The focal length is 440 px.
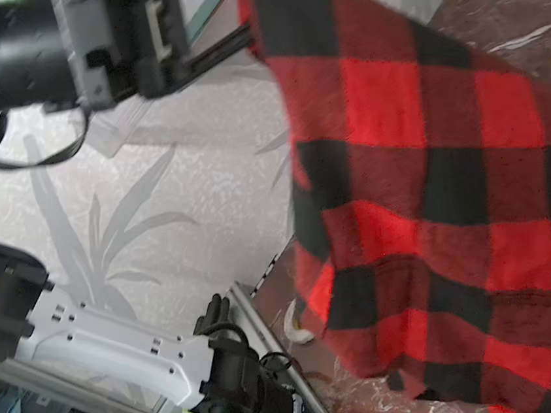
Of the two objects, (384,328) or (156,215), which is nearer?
(384,328)

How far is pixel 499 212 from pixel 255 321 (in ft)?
1.846

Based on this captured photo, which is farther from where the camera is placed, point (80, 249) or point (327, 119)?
point (80, 249)

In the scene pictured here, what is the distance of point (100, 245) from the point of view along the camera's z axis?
75.8 cm

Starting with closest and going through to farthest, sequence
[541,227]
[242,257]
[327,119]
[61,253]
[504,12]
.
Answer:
[327,119] → [541,227] → [504,12] → [61,253] → [242,257]

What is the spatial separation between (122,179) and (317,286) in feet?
1.900

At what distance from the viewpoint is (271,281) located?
773 mm

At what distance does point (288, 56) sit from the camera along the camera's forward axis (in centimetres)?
21.5

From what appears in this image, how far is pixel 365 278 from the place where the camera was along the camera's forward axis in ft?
0.812

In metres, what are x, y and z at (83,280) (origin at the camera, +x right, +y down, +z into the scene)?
(-0.336, 0.120, 0.762)

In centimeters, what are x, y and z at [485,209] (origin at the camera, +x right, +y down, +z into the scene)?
(11.0, 0.1, 23.7)

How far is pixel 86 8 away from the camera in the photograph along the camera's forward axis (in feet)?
0.622

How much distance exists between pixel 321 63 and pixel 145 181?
1.970ft

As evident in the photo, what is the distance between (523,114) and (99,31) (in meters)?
0.217

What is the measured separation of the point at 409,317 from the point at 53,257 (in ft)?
2.139

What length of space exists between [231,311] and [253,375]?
30.5 centimetres

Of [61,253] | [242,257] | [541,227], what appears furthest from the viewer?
[242,257]

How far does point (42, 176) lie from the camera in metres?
0.696

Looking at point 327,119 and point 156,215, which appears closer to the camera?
point 327,119

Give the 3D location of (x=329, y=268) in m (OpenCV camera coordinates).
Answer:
(0.028, 0.031, 0.240)

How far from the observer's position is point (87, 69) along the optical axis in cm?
19.4

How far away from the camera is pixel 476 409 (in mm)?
415

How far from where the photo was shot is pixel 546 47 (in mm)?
555
